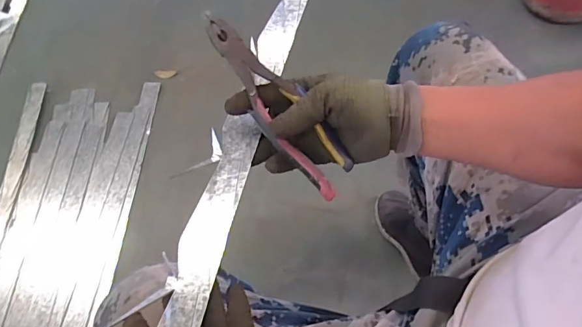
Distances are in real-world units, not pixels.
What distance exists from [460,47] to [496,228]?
23.3cm

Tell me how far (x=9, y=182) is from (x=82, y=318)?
406 millimetres

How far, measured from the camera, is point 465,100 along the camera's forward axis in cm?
39.5

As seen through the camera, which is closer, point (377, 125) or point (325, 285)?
point (377, 125)

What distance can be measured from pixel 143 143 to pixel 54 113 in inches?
10.18

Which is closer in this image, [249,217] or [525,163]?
[525,163]

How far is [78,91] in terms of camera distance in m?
1.141

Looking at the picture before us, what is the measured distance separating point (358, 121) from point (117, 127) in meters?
0.858

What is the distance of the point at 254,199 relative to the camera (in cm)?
96.8

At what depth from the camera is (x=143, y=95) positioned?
1150mm

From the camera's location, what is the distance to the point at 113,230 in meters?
0.967

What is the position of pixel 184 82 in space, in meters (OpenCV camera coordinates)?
(-0.298, -0.226, 1.196)

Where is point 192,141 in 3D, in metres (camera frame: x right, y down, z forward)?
(-0.264, -0.060, 1.154)

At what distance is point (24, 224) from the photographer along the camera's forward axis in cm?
97.6

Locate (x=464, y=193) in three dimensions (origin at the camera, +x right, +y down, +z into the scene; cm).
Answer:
(20.0, 3.4, 49.8)

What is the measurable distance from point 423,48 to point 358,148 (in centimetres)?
22.8

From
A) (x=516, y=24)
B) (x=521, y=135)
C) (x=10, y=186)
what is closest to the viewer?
(x=521, y=135)

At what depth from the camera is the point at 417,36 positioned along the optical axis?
58.1cm

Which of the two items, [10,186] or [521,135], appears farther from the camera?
[10,186]

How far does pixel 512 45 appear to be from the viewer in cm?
129.7

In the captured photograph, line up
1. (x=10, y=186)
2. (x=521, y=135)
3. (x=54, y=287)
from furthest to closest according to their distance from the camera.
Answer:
1. (x=10, y=186)
2. (x=54, y=287)
3. (x=521, y=135)

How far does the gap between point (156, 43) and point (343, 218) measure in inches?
27.30

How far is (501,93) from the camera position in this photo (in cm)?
38.5
